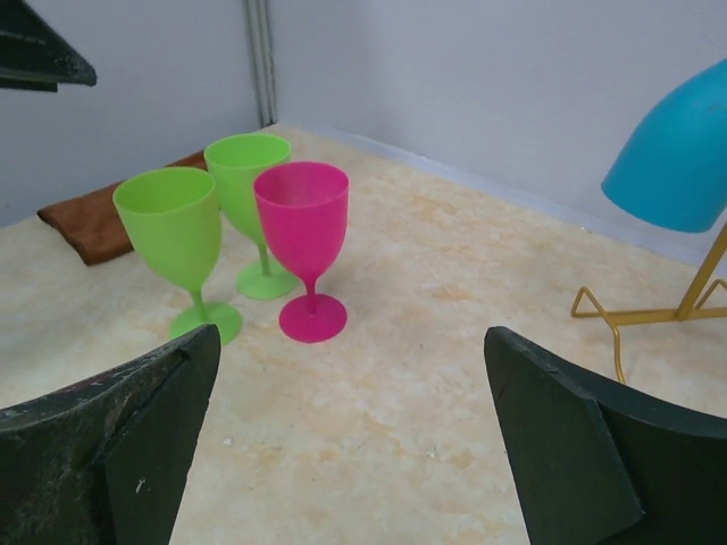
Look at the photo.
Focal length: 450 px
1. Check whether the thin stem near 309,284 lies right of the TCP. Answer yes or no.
No.
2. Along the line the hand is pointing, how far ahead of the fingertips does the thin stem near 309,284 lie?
20.2 cm.
